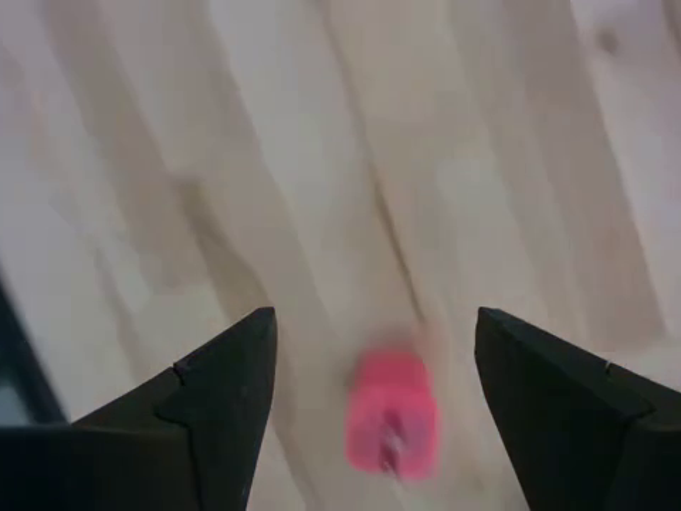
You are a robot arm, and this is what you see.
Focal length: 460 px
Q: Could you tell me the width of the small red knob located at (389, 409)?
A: 3.6 centimeters
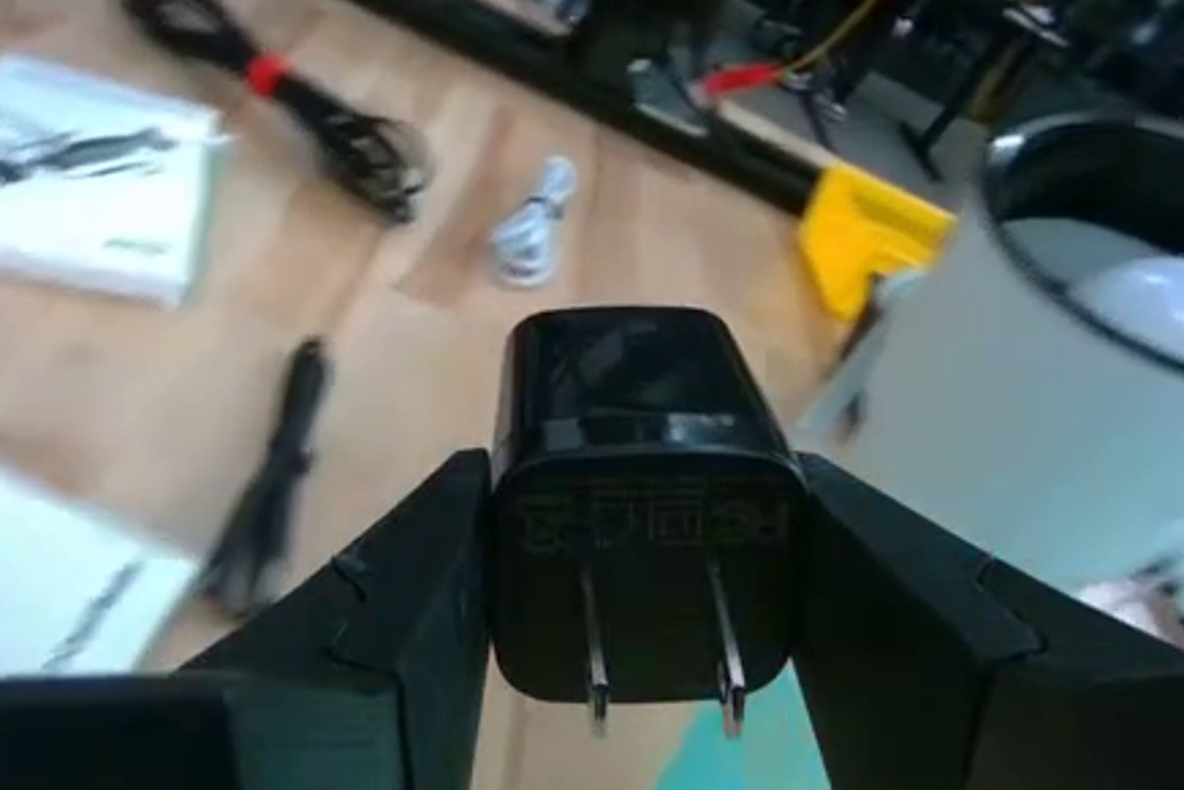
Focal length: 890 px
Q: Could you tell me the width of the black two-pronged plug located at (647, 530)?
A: 3.1 centimeters
